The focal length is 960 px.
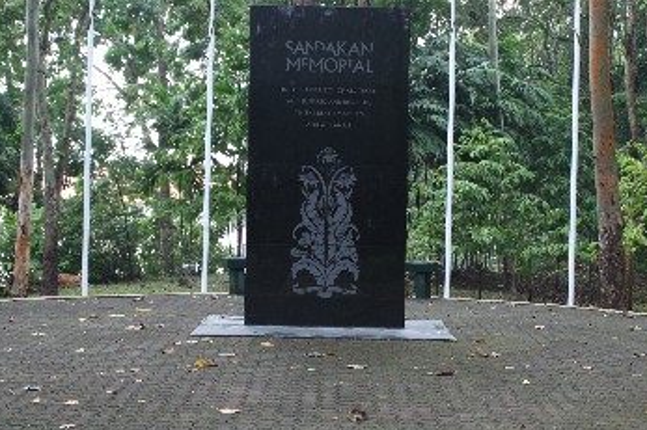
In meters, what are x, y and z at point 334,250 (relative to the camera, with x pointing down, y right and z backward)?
(0.34, 0.11, -9.30)

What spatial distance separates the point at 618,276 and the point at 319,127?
20.2 ft

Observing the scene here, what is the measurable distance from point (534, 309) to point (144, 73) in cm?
1562

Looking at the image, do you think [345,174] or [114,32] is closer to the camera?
[345,174]

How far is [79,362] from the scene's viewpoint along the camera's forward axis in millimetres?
7386

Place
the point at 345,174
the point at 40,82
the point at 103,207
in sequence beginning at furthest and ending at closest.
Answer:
the point at 103,207 > the point at 40,82 > the point at 345,174

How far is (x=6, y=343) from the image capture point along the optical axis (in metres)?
8.33

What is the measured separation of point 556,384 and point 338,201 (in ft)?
10.3

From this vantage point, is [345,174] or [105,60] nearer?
[345,174]

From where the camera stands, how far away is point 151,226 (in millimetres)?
21260

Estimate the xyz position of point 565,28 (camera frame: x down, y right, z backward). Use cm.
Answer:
(-575, 747, -2936)

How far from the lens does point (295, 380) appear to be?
682cm

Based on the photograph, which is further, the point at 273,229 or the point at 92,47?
the point at 92,47

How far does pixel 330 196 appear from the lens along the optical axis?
30.3 ft

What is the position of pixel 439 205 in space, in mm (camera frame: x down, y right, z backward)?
(-166, 2037, -16917)

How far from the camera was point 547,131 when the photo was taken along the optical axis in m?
23.1

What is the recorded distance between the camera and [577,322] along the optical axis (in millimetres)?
10674

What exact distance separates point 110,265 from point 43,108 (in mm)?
4308

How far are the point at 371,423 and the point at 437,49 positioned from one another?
18080 mm

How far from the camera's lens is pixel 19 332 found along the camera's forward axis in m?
9.09

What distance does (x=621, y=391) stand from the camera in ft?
21.6

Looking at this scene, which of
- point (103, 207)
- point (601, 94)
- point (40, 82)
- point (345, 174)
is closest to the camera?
point (345, 174)

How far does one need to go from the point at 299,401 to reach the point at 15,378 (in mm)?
2015
